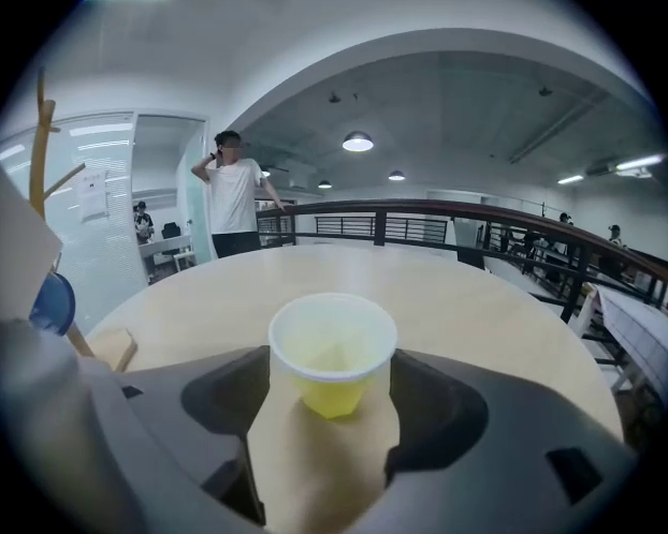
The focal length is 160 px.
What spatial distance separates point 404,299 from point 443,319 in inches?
3.09

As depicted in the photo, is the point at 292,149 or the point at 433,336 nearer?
the point at 433,336

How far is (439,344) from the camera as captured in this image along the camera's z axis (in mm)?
174

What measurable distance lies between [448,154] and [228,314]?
17.946 feet

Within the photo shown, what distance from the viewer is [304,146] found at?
3.851 m

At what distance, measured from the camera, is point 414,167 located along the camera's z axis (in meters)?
4.159

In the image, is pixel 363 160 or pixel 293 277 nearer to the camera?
pixel 293 277

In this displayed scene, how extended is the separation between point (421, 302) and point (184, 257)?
3.902 meters

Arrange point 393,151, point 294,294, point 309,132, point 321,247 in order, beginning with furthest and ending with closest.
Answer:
point 393,151 → point 309,132 → point 321,247 → point 294,294

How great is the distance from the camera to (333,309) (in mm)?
101

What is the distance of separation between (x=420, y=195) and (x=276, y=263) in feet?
18.123

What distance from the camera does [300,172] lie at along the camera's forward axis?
4.719 m

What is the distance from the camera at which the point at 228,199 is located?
1.143m

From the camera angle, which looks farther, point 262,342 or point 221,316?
point 221,316

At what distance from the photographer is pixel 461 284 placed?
340 mm

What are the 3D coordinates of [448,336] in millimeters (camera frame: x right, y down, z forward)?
(157, 94, 186)

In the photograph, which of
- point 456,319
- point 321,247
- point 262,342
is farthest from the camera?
point 321,247

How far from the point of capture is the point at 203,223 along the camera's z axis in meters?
1.813

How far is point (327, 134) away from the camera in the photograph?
3351mm

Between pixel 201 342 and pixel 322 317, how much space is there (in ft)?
0.622

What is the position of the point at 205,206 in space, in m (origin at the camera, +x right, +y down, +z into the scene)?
(-1.604, -0.770, 1.660)

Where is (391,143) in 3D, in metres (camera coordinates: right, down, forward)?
(1.503, -3.236, 3.542)

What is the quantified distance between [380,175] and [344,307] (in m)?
5.847
